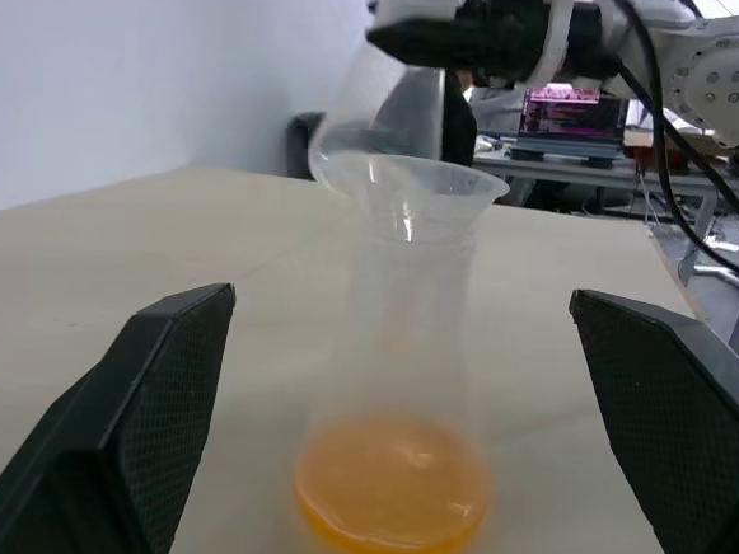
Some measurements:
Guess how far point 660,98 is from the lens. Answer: 28.0 cm
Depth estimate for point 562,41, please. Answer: 26.0 cm
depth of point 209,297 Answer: 8.6 cm
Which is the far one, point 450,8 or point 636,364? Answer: point 450,8
